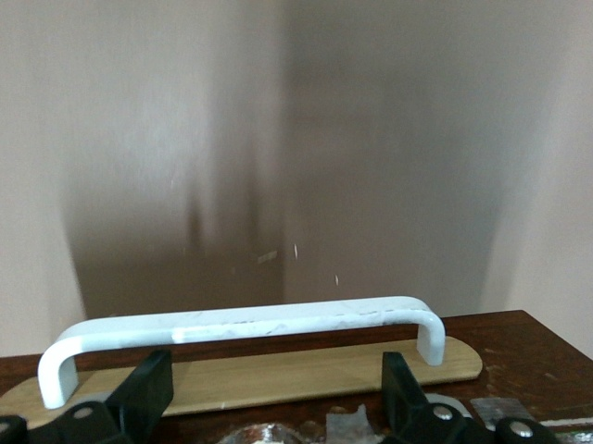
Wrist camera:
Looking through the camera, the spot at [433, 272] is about 33.1 cm away.
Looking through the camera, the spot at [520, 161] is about 30.8 cm away.
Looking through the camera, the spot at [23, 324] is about 28.9 cm away.
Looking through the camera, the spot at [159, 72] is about 24.6 cm away.
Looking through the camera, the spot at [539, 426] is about 9.5 cm away.
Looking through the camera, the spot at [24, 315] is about 28.7 cm away.
